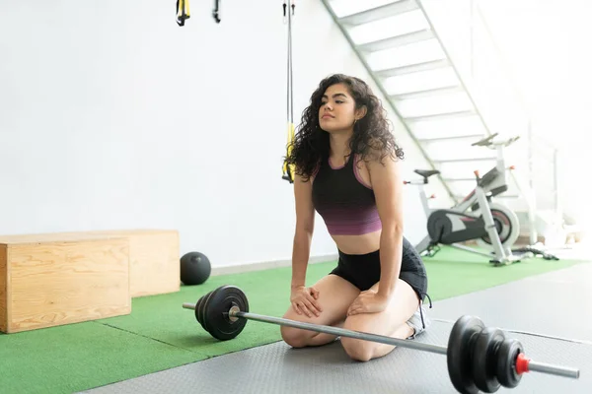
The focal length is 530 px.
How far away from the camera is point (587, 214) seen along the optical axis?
6023mm

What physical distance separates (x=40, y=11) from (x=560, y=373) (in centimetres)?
317

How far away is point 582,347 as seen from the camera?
6.65 feet

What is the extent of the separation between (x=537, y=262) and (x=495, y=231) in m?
0.55

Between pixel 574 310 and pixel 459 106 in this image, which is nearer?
pixel 574 310

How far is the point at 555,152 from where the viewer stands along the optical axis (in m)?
5.68

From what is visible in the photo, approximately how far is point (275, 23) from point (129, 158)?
186 cm

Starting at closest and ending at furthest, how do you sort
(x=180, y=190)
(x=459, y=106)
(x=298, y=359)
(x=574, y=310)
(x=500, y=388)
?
1. (x=500, y=388)
2. (x=298, y=359)
3. (x=574, y=310)
4. (x=180, y=190)
5. (x=459, y=106)

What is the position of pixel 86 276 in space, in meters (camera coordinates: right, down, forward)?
(-0.99, 0.37, 2.51)

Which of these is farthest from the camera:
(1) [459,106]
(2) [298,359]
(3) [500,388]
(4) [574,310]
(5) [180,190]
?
(1) [459,106]

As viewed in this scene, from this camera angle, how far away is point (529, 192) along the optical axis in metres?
5.45

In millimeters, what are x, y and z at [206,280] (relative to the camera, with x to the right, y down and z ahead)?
(-622, 580, 3701)

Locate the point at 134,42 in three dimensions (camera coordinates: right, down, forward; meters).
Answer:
(-1.07, -1.03, 3.54)

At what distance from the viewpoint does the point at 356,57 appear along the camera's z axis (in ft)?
17.7

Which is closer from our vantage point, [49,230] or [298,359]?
[298,359]

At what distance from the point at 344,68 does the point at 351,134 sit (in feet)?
11.4

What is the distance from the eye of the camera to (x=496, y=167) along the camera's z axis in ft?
15.2

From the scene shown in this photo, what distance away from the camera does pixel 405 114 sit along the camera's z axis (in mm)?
5773

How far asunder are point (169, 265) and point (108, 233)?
46 cm

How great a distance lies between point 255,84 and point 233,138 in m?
0.52

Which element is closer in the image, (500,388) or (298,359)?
(500,388)

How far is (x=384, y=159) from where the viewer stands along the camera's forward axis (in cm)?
184

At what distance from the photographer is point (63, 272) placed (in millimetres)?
2418
